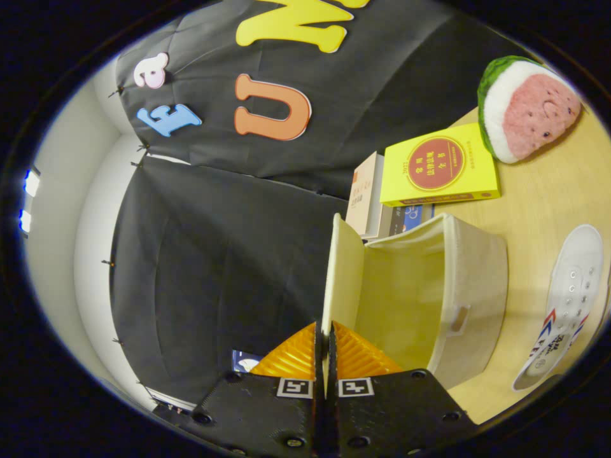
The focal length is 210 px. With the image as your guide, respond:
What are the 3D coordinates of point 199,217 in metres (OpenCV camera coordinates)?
(-0.574, -0.071, 0.999)

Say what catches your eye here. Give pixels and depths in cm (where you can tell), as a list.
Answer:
- plush watermelon slice (527, 108)
- cream fabric storage box (464, 280)
- pale wooden table (553, 191)
- yellow book (442, 166): 31.2 cm

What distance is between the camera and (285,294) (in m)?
1.01

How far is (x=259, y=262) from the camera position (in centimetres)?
101.2

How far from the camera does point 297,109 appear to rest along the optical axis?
555mm

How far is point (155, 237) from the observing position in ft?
3.18

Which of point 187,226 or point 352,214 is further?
point 187,226

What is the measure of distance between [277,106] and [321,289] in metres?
0.96

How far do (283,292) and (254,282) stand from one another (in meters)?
0.16

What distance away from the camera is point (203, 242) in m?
0.99

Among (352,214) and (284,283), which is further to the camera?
(284,283)

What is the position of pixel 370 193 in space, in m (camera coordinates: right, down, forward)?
(0.170, -0.111, 0.522)

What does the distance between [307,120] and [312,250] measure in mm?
695

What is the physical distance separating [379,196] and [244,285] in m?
0.83

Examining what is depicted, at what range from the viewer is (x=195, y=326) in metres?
0.93

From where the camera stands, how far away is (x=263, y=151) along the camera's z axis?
81.1cm

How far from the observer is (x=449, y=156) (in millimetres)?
298

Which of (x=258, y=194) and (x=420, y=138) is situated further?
(x=258, y=194)
